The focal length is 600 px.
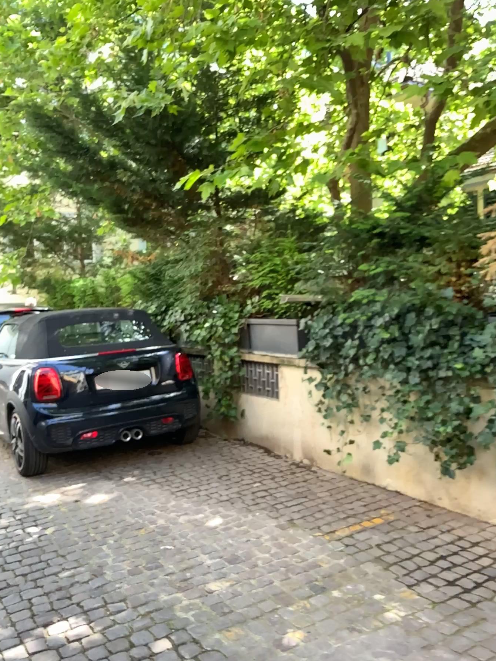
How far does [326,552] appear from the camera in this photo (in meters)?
3.30

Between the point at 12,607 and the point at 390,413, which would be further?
the point at 390,413

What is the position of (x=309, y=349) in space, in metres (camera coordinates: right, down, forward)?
(0.48, 0.15, 4.65)

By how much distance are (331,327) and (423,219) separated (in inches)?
40.8

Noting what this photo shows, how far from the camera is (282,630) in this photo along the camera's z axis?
2558 mm

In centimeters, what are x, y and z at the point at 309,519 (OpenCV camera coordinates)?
(39, 120, 379)

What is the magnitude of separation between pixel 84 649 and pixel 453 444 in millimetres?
2369

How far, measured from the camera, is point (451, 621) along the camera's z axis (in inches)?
101

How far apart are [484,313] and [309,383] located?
1512mm

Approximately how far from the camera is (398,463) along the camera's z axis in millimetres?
4259

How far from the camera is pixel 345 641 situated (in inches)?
96.6

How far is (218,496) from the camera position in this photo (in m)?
4.31

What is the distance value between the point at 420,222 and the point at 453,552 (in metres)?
2.10

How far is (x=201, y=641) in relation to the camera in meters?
2.50

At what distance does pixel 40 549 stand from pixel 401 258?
2988 millimetres

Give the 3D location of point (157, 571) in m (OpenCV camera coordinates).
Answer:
(-0.48, 1.28, 3.17)

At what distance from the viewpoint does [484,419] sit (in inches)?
138

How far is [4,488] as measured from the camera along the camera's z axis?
4.72 meters

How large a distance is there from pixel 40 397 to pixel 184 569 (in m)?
2.35
